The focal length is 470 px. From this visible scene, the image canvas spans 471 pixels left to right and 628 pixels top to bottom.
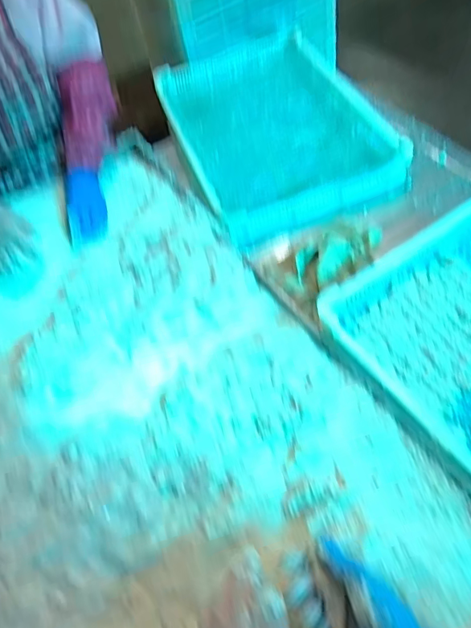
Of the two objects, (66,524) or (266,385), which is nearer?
(66,524)

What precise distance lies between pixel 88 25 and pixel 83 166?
11.95 inches

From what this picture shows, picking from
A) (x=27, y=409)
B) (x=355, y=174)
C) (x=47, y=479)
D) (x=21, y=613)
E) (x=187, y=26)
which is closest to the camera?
(x=21, y=613)

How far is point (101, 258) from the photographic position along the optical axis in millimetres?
832

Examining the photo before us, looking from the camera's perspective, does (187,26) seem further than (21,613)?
Yes

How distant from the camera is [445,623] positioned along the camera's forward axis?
0.46 meters

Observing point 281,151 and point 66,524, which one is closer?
point 66,524

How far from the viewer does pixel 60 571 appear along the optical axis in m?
0.52

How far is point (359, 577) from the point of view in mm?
409

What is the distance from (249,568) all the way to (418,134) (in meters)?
0.93

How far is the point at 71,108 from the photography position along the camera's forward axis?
920 millimetres

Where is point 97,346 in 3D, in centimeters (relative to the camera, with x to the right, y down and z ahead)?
(-19.3, 4.6, 66.7)

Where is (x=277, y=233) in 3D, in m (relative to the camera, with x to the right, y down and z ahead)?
(0.080, -0.153, 0.897)

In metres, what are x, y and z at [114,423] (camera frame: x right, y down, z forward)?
(-0.154, 0.140, 0.604)

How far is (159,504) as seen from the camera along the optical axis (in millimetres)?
556

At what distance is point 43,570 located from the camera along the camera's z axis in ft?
1.71

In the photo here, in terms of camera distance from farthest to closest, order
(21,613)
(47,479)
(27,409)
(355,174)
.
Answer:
(355,174) → (27,409) → (47,479) → (21,613)

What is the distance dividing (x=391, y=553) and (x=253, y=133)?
88.6 cm

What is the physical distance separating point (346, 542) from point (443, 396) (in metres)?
0.22

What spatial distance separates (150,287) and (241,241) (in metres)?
0.23

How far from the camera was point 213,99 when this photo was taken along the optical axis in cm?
117.2

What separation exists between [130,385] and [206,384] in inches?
4.05

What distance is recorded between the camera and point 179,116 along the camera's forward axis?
3.727 feet
